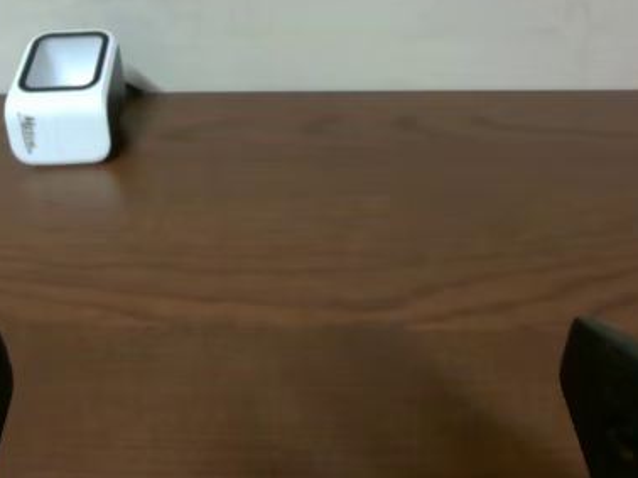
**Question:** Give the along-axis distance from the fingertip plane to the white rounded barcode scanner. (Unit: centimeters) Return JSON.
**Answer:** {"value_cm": 36.1}

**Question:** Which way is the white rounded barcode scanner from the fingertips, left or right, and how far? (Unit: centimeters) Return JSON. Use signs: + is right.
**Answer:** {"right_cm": -17.5}

